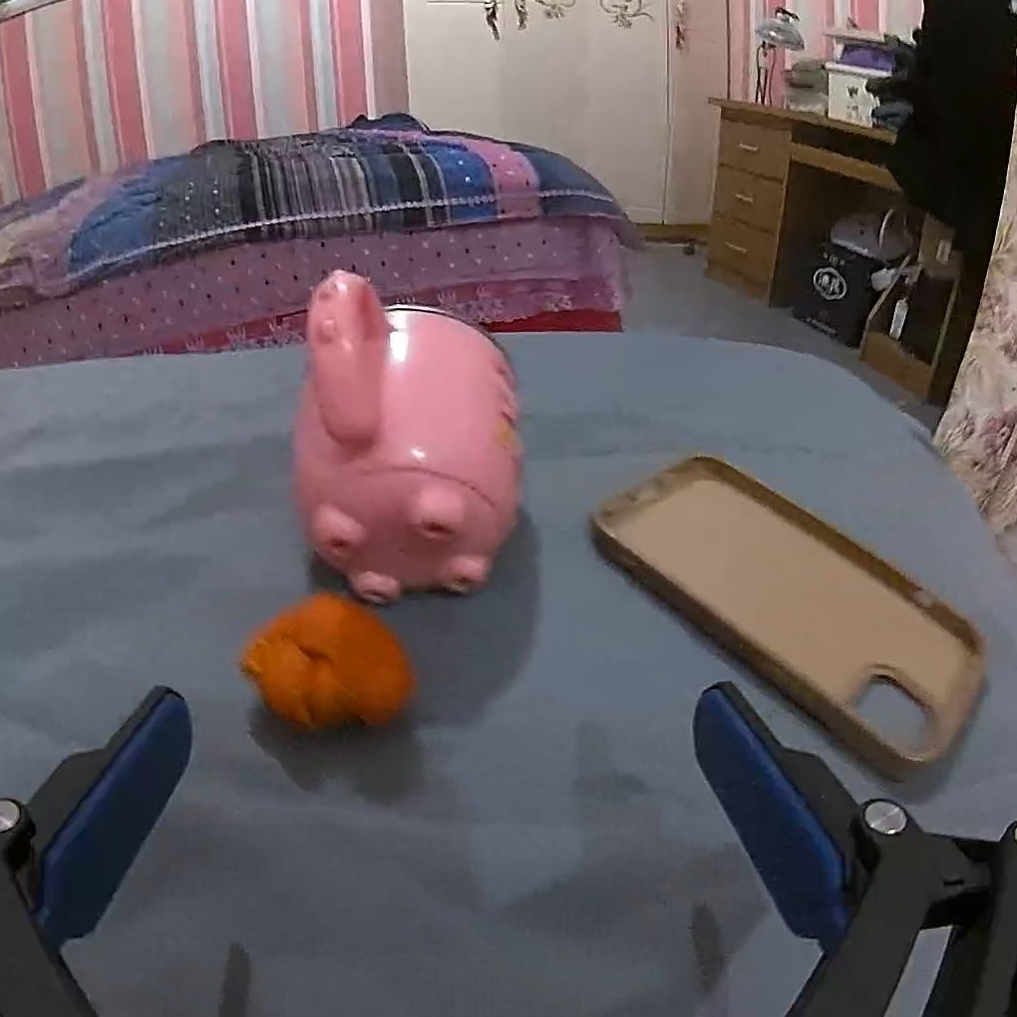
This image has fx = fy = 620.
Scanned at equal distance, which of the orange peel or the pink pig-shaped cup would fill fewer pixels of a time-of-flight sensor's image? the orange peel
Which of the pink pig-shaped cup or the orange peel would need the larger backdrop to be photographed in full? the pink pig-shaped cup
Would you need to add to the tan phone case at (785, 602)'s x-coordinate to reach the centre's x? no
